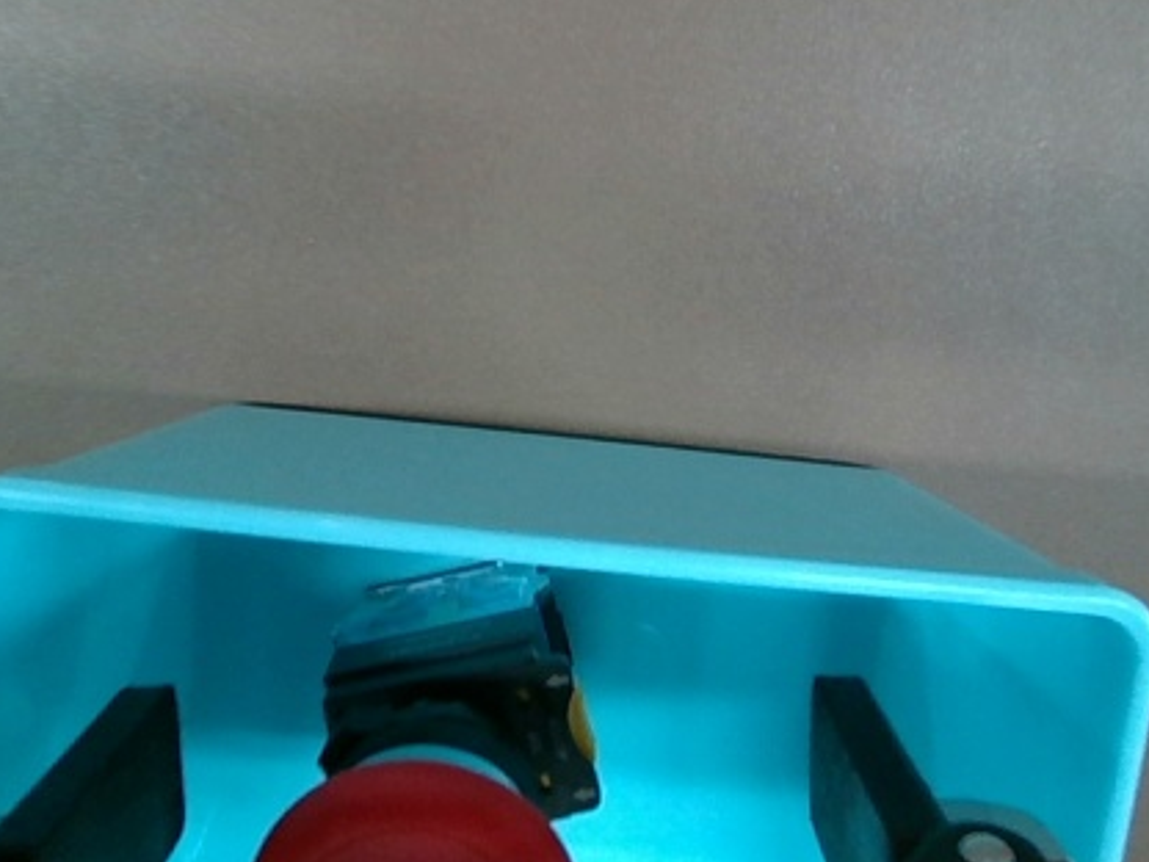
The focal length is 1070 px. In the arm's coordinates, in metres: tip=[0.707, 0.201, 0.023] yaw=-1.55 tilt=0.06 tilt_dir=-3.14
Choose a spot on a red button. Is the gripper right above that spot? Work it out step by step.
Red button: pixel (421, 844)
Going straight down, the gripper lands at: (502, 706)
Offset right in the image ~ -0.005 m
Offset up in the image ~ 0.011 m (measured in the arm's xy plane; from this camera angle, the point appears below the landing spot)
Image right, in the arm's axes = (cos(yaw), sin(yaw)) = (cos(-1.55), sin(-1.55)) = (0.021, -1.000)
Image up, in the arm's axes = (-sin(yaw), cos(yaw)) = (1.000, 0.021)
Move = offset right * image right + offset up * image up = -0.005 * (0.021, -1.000) + 0.011 * (1.000, 0.021) = (0.011, 0.005) m
Target = tip + move = (0.707, 0.201) + (0.011, 0.005) = (0.718, 0.206) m
Length of the move = sqrt(0.011**2 + 0.005**2) = 0.012 m
Lined up (within 0.02 m)? 0.012 < 0.02, so yes
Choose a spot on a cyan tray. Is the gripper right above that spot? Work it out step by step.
Cyan tray: pixel (40, 540)
Going straight down, the gripper lands at: (502, 706)
Offset right in the image ~ -0.057 m
Offset up in the image ~ 0.035 m
Image right, in the arm's axes = (cos(yaw), sin(yaw)) = (cos(-1.55), sin(-1.55)) = (0.021, -1.000)
Image up, in the arm's axes = (-sin(yaw), cos(yaw)) = (1.000, 0.021)
Move = offset right * image right + offset up * image up = -0.057 * (0.021, -1.000) + 0.035 * (1.000, 0.021) = (0.034, 0.058) m
Target = tip + move = (0.707, 0.201) + (0.034, 0.058) = (0.741, 0.259) m
Length of the move = sqrt(0.034**2 + 0.058**2) = 0.067 m
Lined up (within 0.02 m)? 0.067 >= 0.02, so no
